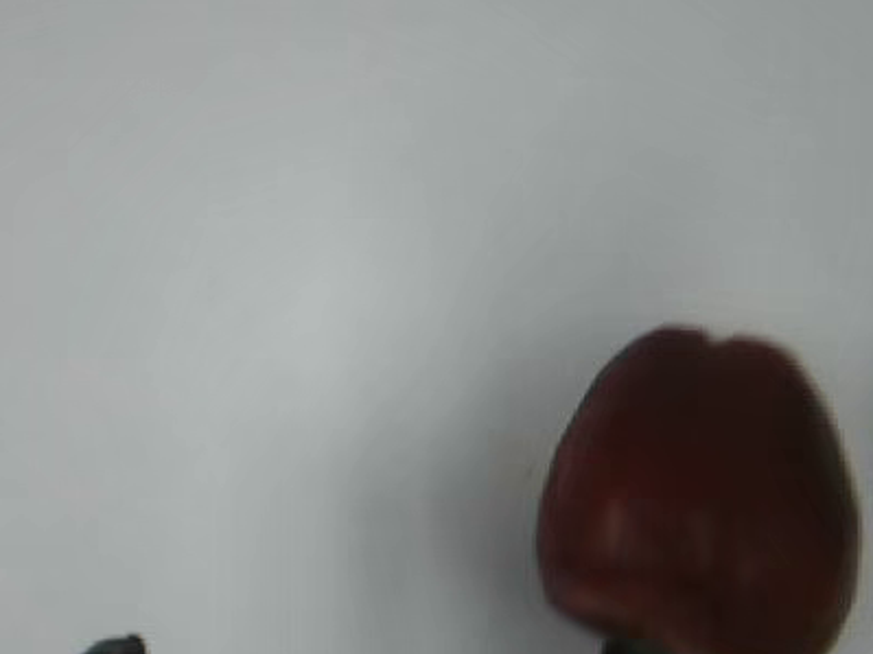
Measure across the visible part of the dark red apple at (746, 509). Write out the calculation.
Actual size ~ 7.3 cm
Endpoints: (560, 443), (859, 550)
Apparent size = sqrt((859 - 560)**2 + (550 - 443)**2) = 318 px
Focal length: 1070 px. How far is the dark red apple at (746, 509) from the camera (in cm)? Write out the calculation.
Distance from the camera = focal length * actual size / apparent size = 1070 * 7.3 / 318 = 24.6 cm
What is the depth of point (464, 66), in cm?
29.2
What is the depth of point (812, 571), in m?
0.237
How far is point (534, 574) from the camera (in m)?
0.299
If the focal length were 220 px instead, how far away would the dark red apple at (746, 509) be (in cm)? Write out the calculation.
Distance from the camera = focal length * actual size / apparent size = 220 * 7.3 / 318 = 5.1 cm
